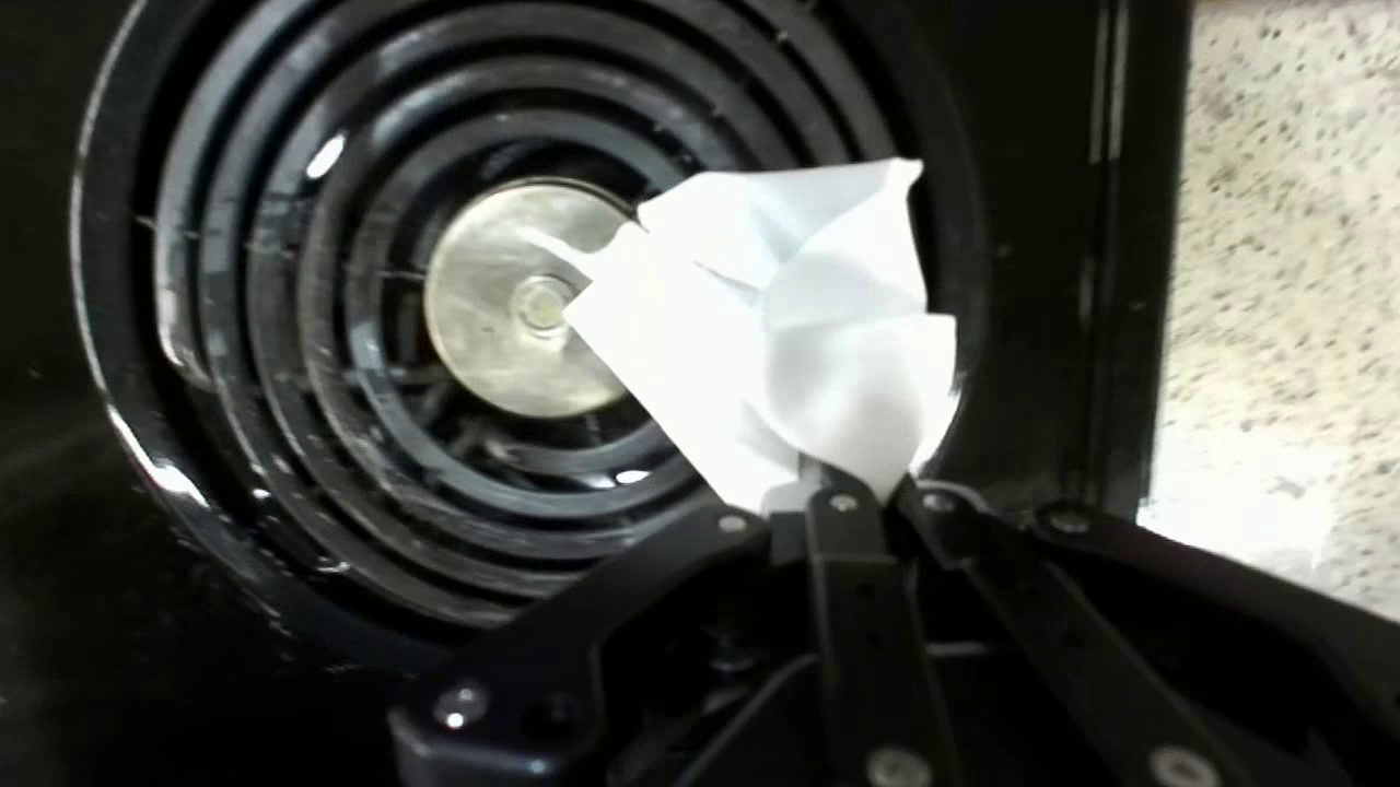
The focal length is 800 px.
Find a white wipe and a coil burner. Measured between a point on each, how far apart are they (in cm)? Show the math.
White wipe: at (766, 339), depth: about 14.5 cm
Coil burner: at (514, 329), depth: about 20.5 cm
Difference in the image plane: about 6.0 cm
Depth difference = 20.5 - 14.5 = 6.0 cm
Distance = sqrt(difference in the image plane^2 + depth difference^2) = sqrt(6.0^2 + 6.0^2) = 8.5 cm
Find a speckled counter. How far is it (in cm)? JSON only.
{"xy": [1280, 274], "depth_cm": 28.3}
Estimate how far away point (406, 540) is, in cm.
21.7
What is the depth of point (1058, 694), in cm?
7.9
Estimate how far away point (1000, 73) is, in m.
0.209
